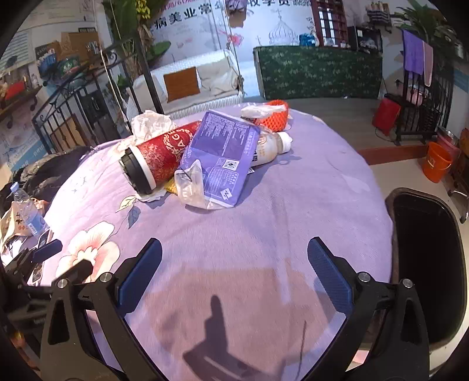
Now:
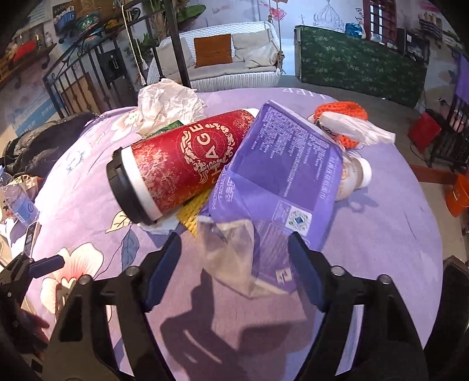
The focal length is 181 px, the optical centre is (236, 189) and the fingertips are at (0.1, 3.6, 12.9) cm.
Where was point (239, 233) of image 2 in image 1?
[195, 170]
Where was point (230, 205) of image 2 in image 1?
[190, 159]
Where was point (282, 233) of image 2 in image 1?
[220, 170]
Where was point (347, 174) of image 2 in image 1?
[265, 140]
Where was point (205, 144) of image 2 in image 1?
[177, 139]
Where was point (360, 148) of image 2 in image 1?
[288, 129]
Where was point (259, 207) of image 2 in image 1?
[206, 160]
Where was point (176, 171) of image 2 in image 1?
[162, 154]
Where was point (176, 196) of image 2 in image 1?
[163, 169]
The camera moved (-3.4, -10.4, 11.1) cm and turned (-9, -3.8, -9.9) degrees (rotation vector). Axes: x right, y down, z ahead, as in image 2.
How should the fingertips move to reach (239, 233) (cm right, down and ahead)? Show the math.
Match in image 1: (195, 170)
Lens distortion: small
Without the rotation = (195, 170) rotated by (9, 3.8, 9.9) degrees = (213, 135)
Parallax in y = 135 - 233 = -98 px
Pixels from centre = 135 - 189 = -54 px
Depth = (focal length × move down - pixels from centre × move ahead) / parallax = (181 × (-10.4) - (-54) × 11.1) / (-98) = (-1882.4 - (-599.4)) / (-98) = -1283 / (-98) = 13.1 cm
Right of the camera = (x - centre x) × depth / focal length = (239 - 236) × 13.1 / 181 = 0.2 cm
Down from the camera = (y - centre y) × depth / focal length = (233 - 189) × 13.1 / 181 = 3.2 cm
Offset = (right, down, depth) - fingertips = (0.2, 3.2, 13.1) - (0.1, 3.6, 12.9) = (0.1, -0.4, 0.2) cm
Is that point where the fingertips would close? yes
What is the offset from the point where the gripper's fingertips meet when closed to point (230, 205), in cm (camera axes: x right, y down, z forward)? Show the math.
Match in image 1: (190, 159)
Lens distortion: small
Without the rotation = (190, 159) rotated by (9, 3.8, 9.9) degrees = (209, 123)
Parallax in y = 123 - 205 = -82 px
Pixels from centre = 123 - 189 = -66 px
Depth = (focal length × move down - pixels from centre × move ahead) / parallax = (181 × (-10.4) - (-66) × 11.1) / (-82) = (-1882.4 - (-732.6)) / (-82) = -1149.8 / (-82) = 14.0 cm
Right of the camera = (x - centre x) × depth / focal length = (230 - 236) × 14.0 / 181 = -0.5 cm
Down from the camera = (y - centre y) × depth / focal length = (205 - 189) × 14.0 / 181 = 1.2 cm
Offset = (right, down, depth) - fingertips = (-0.5, 1.2, 14.0) - (0.1, 3.6, 12.9) = (-0.6, -2.4, 1.1) cm
Is that point where the fingertips would close? no
